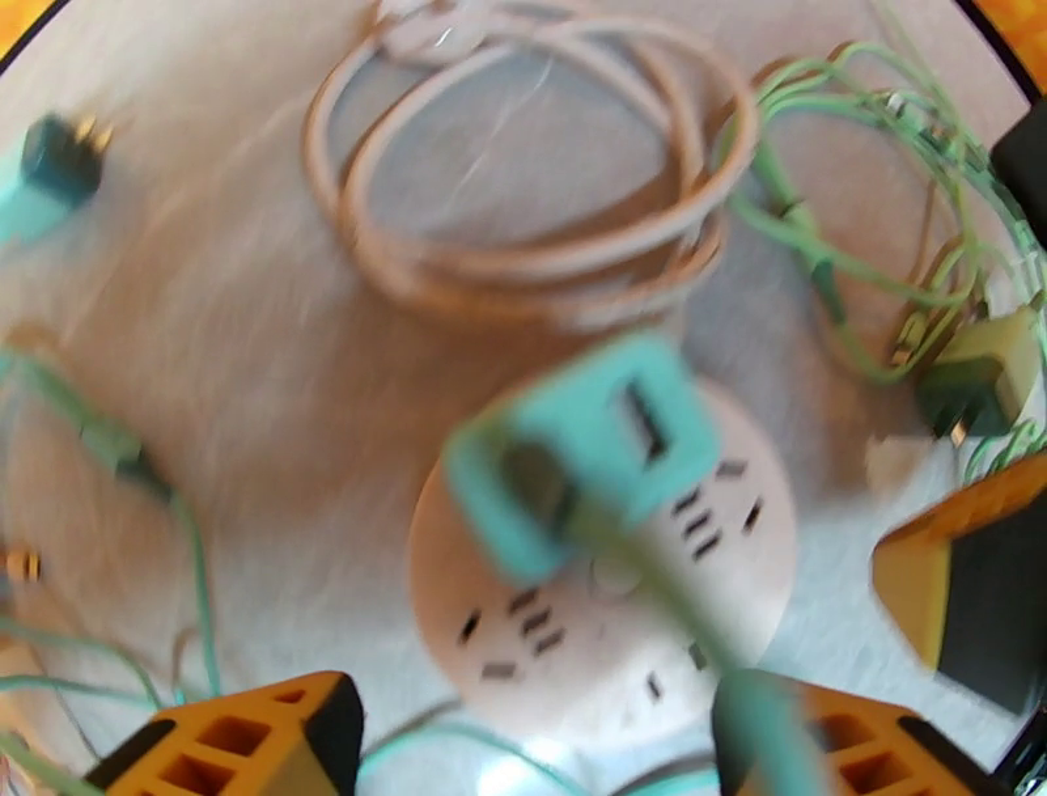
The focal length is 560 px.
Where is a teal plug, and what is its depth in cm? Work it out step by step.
Position in the image: (623, 418)
Opposite edges: (470, 522), (694, 390)
Apparent size = sqrt((694 - 470)^2 + (522 - 390)^2) = 260 px
Physical size: about 3.8 cm
Distance = focal length * physical size / apparent size = 560 * 3.8 / 260 = 8.2 cm
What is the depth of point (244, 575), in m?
0.147
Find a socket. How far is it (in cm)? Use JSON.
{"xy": [572, 659], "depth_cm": 12.5}
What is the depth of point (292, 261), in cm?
15.0
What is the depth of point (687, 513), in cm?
12.8
